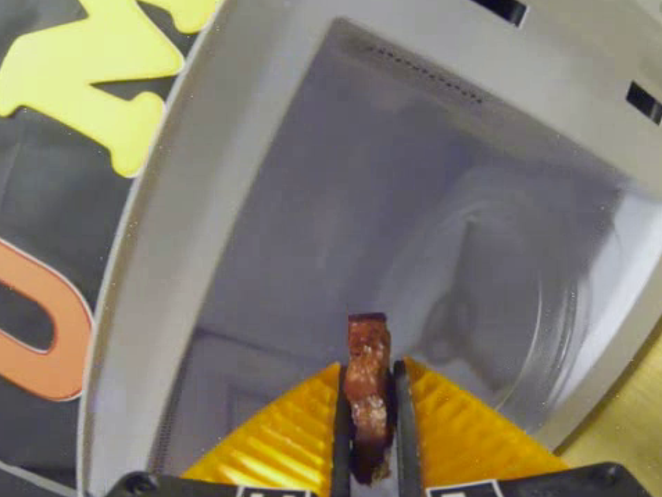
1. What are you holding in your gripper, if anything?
A reddish-brown, bacon-like strip
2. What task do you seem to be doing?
Moving a bacon-like strip at a toy microwave
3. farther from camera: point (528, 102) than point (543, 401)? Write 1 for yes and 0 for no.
0
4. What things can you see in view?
I can see a grey appliance-like object with a round plate inside, a reddish-brown strip, orange gripper fingers, and yellow and orange letter-like shapes on a dark surface.
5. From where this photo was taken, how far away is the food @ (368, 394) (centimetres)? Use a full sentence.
The z-distance from the camera to the food @ (368, 394) is 11.5 cm.
